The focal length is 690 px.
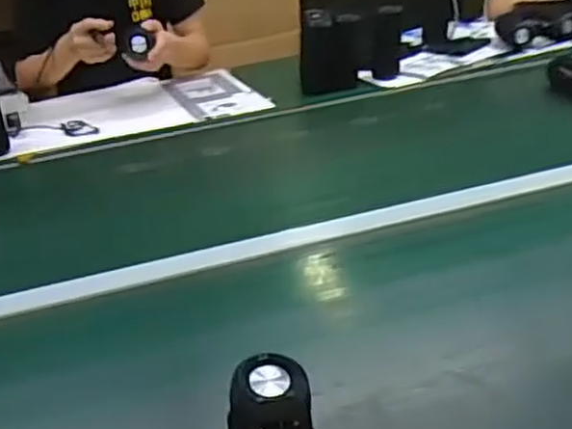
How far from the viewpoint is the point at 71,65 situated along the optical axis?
1636 mm

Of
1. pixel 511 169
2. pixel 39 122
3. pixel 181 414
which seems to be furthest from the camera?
pixel 511 169

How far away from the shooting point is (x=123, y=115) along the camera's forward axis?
5.220ft

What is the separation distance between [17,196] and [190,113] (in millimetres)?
427

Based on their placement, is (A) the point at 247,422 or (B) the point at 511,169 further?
(B) the point at 511,169

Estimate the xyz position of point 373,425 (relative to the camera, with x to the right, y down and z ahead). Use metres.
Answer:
(0.083, 0.206, 0.672)

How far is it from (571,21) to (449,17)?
0.294 meters

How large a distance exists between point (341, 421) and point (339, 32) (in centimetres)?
117.5

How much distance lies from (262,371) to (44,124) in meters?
1.134

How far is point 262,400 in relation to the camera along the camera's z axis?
54.2 centimetres

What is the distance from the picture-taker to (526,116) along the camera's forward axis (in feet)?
5.794

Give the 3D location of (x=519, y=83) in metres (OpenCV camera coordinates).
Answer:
(0.530, -0.296, 1.742)

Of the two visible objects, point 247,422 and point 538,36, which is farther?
point 538,36

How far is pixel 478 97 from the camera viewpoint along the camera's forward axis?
1.769 meters

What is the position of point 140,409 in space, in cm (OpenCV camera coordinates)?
(-18.7, 24.9, 84.4)

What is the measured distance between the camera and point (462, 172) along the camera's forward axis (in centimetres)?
182.7

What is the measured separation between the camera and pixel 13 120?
4.881 ft

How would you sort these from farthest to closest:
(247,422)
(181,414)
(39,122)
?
(39,122) > (181,414) > (247,422)

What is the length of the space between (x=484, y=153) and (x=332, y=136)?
38.5cm

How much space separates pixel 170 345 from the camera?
89.2 centimetres

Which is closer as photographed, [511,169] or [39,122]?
[39,122]

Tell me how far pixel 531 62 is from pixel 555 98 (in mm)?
102

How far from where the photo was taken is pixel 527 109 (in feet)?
5.781
